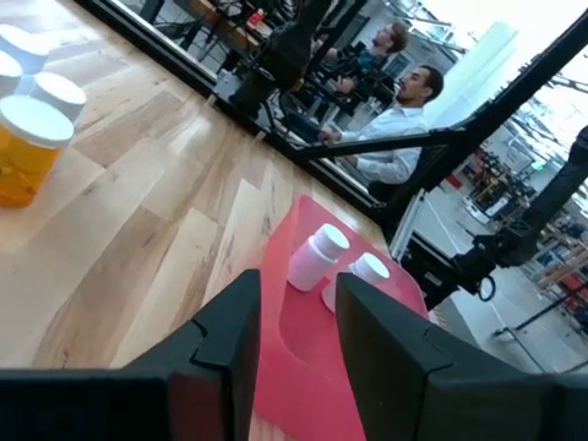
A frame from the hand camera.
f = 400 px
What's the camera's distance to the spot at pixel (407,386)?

0.066 m

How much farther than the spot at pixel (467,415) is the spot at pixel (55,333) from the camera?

0.177 m

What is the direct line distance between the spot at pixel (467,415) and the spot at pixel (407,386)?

0.016 m

